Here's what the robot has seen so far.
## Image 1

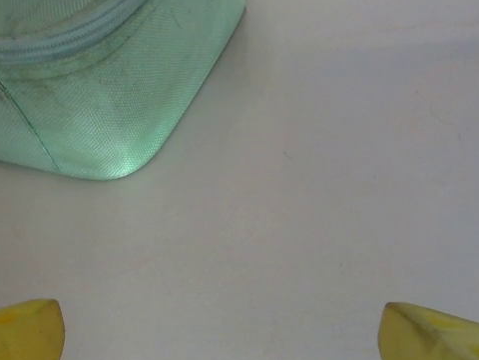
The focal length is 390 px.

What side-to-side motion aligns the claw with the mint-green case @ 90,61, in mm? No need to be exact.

left: 56

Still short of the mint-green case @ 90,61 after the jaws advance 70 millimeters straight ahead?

yes

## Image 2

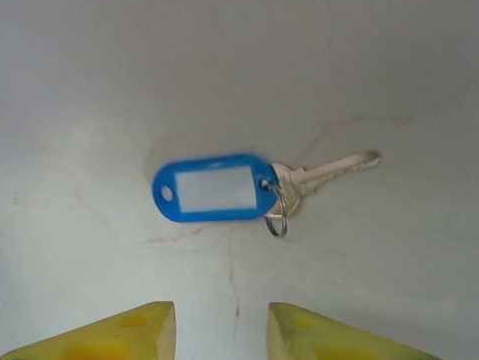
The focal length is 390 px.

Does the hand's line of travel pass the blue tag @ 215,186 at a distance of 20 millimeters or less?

yes

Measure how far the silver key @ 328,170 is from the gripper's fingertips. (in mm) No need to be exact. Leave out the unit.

57

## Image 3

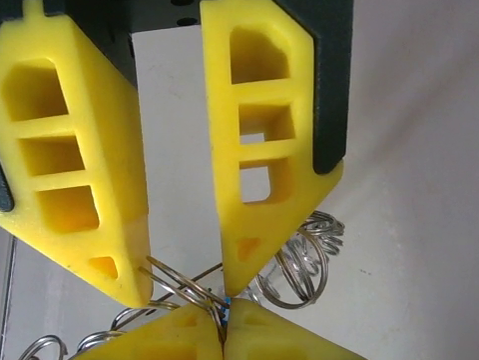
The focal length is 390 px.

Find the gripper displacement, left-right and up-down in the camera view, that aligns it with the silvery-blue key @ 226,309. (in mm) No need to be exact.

right: 1, up: 10

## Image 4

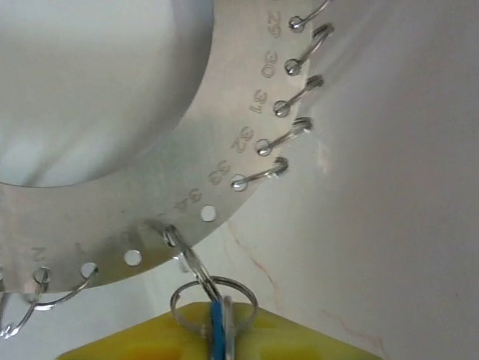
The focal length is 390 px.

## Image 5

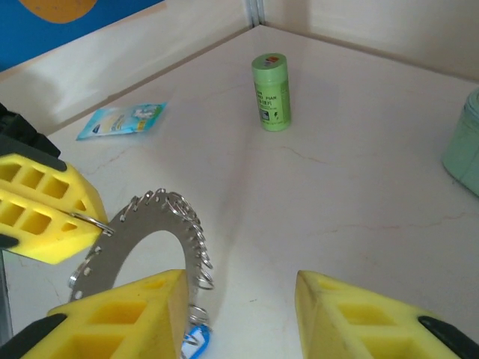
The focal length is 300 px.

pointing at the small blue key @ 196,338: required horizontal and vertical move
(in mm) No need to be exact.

left: 41, down: 181

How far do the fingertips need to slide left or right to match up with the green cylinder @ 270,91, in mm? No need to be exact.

right: 41

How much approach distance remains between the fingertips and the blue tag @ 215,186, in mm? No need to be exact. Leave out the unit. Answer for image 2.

54

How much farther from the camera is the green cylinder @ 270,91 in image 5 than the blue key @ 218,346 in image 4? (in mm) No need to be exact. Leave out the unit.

347

